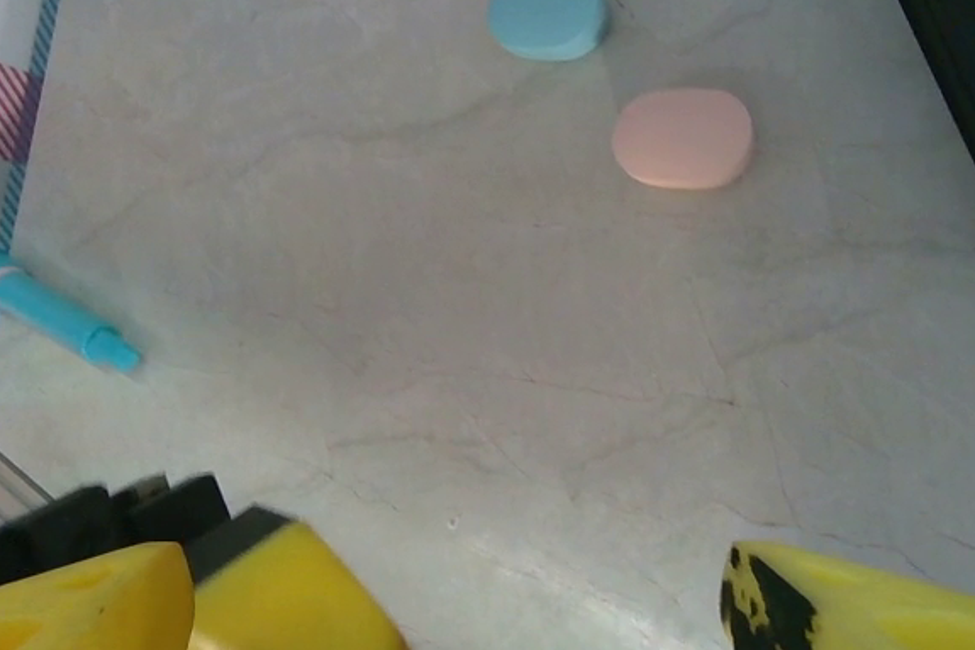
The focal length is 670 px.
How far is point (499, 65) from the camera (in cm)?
36.0
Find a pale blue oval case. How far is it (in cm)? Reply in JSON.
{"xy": [548, 9], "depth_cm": 32.1}
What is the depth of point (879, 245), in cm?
26.9
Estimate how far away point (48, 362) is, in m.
0.578
